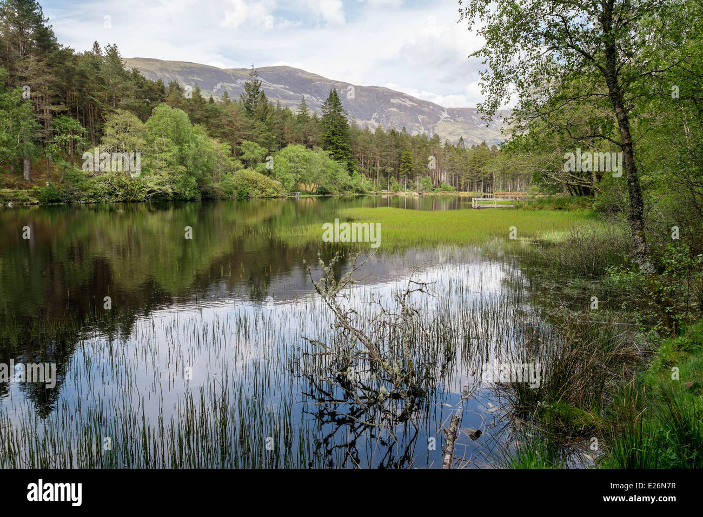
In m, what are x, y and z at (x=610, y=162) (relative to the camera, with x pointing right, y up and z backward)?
(19.45, 7.21, -29.28)

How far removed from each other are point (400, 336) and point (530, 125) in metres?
8.23

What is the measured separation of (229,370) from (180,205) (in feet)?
201

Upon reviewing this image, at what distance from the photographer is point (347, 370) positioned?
6918mm

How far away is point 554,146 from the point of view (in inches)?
1393

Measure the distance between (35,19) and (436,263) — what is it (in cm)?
7706

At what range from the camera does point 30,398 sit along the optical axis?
25.6 feet

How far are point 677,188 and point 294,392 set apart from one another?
13495mm

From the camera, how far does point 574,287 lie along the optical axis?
52.0 ft

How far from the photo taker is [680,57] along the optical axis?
11609mm

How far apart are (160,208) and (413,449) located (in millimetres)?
57392

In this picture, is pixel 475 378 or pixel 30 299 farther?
pixel 30 299

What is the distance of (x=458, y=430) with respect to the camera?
22.3 feet

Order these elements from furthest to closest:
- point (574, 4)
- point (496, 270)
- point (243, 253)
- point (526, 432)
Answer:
point (243, 253) > point (496, 270) > point (574, 4) > point (526, 432)

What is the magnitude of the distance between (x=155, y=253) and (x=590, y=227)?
2840 cm

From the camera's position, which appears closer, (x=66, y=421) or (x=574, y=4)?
(x=66, y=421)

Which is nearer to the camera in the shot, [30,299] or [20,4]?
[30,299]

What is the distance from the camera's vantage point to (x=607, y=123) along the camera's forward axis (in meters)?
11.8

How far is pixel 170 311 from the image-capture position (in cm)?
1364

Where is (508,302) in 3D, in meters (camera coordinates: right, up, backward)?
(5.60, -1.56, -13.95)

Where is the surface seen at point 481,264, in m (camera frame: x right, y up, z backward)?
(7.19, -0.31, -21.53)

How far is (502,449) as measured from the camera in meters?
6.16

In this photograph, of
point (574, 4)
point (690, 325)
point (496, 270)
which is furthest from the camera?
point (496, 270)
